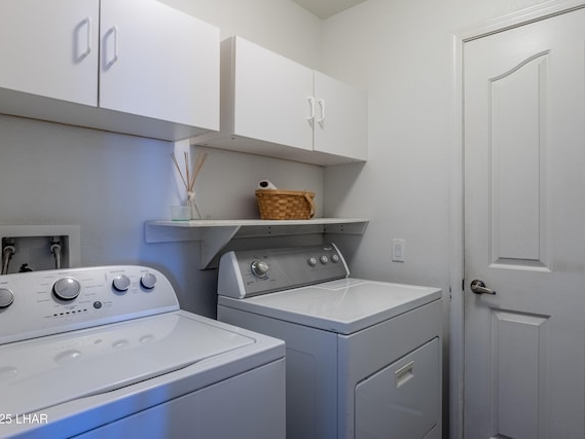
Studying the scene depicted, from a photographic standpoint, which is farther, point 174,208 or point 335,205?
point 335,205

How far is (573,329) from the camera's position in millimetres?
1560

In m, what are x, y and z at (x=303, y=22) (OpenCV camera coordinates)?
(0.07, -1.18, 2.29)

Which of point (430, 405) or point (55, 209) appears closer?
point (55, 209)

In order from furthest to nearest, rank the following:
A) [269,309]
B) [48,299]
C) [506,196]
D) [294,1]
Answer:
1. [294,1]
2. [506,196]
3. [269,309]
4. [48,299]

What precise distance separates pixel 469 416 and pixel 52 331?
71.4 inches

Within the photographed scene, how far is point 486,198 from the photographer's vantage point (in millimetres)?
1780

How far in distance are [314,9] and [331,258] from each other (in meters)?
1.48

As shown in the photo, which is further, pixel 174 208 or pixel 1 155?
pixel 174 208

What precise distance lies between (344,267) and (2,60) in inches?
65.3

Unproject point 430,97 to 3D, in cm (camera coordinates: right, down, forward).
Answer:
(71, -63, 194)

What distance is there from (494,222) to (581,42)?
81 centimetres

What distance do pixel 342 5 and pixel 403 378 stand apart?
203 cm

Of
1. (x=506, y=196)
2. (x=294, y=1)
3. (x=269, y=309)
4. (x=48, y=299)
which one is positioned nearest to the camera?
(x=48, y=299)

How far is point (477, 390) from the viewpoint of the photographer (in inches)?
71.3

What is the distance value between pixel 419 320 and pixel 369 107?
48.1 inches

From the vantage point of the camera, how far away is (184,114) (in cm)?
134

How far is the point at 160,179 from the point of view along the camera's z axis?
161cm

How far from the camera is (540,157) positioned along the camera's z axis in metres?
1.64

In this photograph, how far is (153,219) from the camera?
1580 mm

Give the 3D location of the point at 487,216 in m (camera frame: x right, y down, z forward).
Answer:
(0.92, -0.01, 1.78)

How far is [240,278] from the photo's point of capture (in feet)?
5.20

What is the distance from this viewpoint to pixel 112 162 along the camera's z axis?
4.81 feet
